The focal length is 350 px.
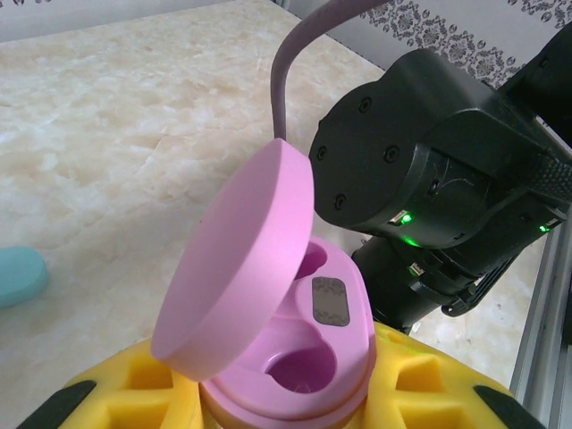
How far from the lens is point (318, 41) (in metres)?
0.700

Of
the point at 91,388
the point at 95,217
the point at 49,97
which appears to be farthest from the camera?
the point at 49,97

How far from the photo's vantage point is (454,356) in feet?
1.109

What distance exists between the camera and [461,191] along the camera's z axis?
0.130 m

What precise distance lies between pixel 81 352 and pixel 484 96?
0.296m

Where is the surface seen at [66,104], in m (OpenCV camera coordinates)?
(-0.253, -0.134, 0.412)

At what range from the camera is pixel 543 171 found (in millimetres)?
126

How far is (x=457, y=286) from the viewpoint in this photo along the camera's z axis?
182 millimetres

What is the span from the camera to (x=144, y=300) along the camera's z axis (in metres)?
0.294

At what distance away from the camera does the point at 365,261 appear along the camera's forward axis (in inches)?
8.30

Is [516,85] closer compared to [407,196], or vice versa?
[407,196]

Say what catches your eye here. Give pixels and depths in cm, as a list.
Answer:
- case (242,269): 4.9 cm

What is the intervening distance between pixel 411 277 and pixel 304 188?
145 millimetres

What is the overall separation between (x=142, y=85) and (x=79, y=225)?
239 millimetres

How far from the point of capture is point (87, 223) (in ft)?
1.063

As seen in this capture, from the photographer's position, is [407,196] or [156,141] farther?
[156,141]

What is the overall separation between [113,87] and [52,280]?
10.98 inches

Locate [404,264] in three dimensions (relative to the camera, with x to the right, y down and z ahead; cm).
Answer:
(6.7, 2.5, 18.8)
